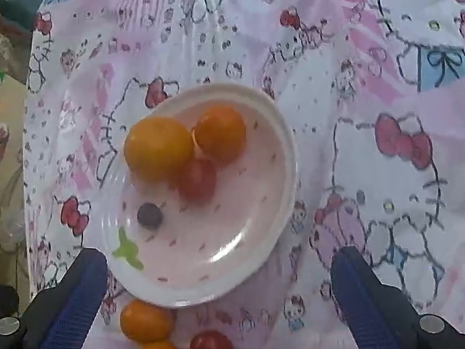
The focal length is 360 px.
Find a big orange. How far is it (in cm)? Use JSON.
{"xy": [160, 145], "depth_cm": 30.1}
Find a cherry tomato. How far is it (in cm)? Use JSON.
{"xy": [211, 348], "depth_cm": 23.0}
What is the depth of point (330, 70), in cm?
28.4
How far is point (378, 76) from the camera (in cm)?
24.7
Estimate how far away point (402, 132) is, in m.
0.23
